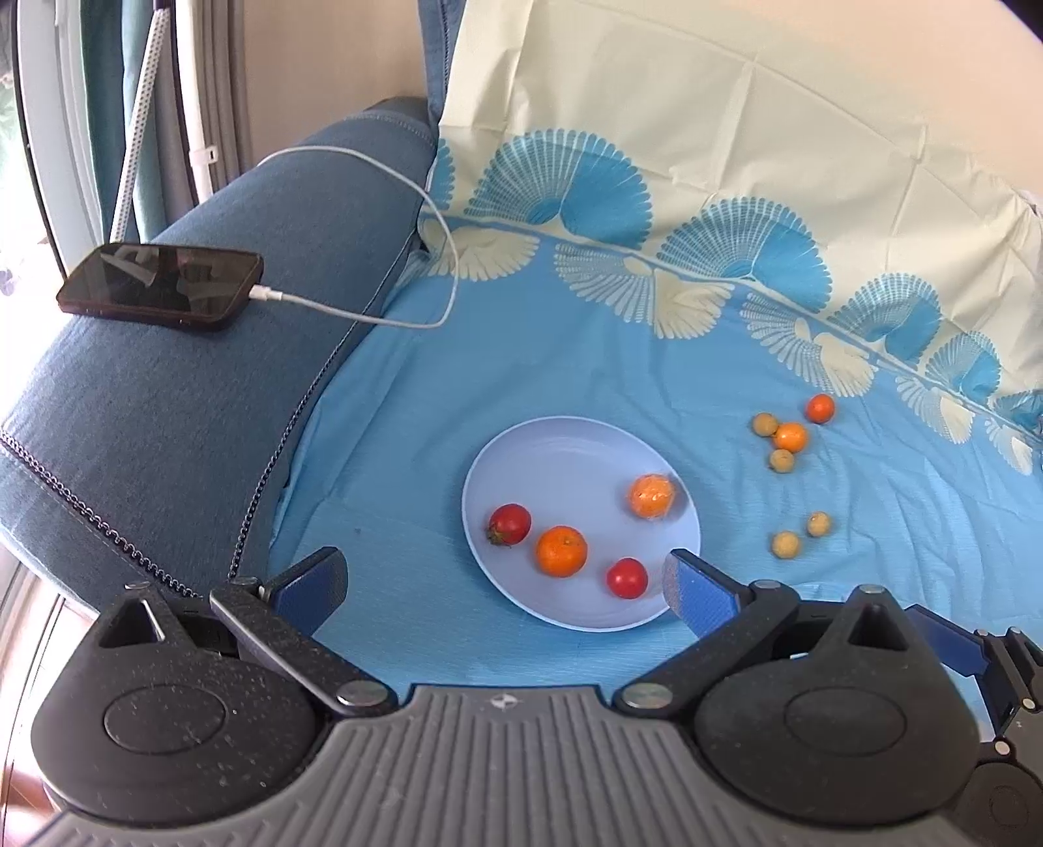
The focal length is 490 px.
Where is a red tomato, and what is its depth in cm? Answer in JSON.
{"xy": [628, 577], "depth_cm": 33.2}
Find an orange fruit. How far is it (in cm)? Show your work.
Position in the image: (559, 548)
Edge pixels: (535, 551), (587, 551)
Apparent size = 587 − 535 = 52 px
Real size ≈ 3.7 cm
Depth = focal length × real size ÷ apparent size = 490 × 3.7 ÷ 52 = 34.9 cm
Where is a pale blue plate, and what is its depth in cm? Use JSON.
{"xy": [570, 472], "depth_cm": 40.7}
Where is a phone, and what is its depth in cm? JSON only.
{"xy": [146, 283], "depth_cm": 24.4}
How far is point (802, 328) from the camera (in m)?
0.61
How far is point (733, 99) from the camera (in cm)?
47.3
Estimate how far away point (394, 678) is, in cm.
28.1
